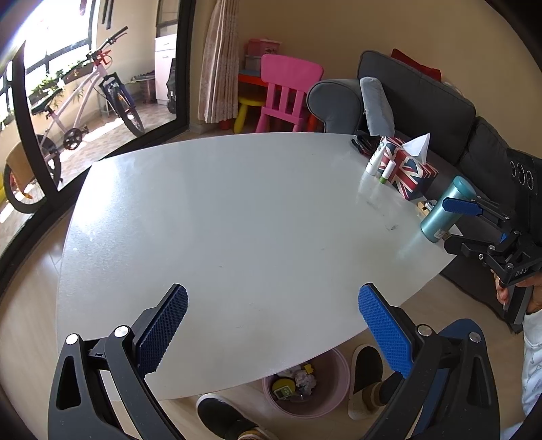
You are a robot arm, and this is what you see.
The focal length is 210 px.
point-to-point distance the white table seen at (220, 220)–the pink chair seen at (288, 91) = 106.4 centimetres
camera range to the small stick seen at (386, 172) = 46.8 centimetres
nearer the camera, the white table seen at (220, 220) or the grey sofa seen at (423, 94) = the white table
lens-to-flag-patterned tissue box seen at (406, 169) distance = 44.1 centimetres
